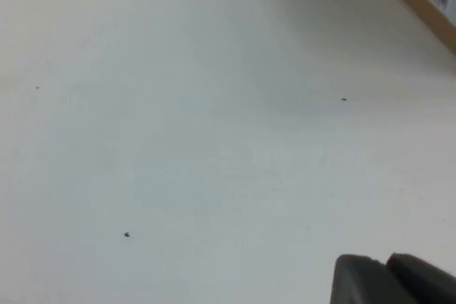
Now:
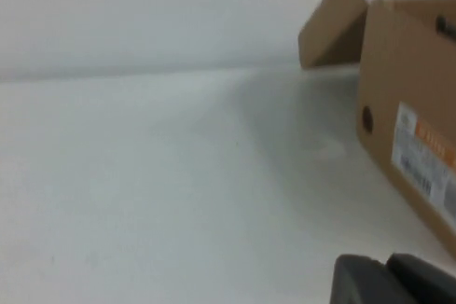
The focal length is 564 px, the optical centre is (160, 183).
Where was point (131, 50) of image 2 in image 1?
out of view
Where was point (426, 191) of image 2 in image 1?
[442, 3]
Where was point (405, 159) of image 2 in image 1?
out of view
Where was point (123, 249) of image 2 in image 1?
[114, 84]
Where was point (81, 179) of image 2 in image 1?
[64, 13]
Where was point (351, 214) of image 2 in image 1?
[359, 35]
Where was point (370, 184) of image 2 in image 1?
[381, 3]
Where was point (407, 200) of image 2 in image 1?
[419, 18]
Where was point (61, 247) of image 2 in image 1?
[47, 84]
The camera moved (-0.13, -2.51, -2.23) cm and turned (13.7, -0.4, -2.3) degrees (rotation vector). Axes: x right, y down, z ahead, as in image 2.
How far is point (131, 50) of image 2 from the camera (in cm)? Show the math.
Same point in image 1: out of view, so can't triangulate
Estimated depth ≈ 75.4 cm
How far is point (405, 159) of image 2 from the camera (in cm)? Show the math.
Same point in image 1: out of view, so can't triangulate
Estimated depth ≈ 46.1 cm
